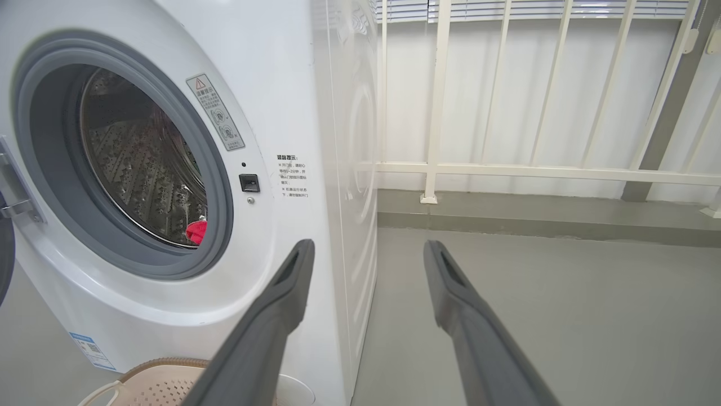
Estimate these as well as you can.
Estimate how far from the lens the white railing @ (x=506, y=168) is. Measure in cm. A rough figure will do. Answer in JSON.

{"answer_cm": 118}

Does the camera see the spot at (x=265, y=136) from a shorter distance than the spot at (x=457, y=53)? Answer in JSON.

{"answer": true}

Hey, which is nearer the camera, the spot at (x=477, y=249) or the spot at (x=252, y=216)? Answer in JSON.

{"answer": "spot at (x=252, y=216)"}

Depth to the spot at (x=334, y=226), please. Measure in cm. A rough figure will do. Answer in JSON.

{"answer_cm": 35}

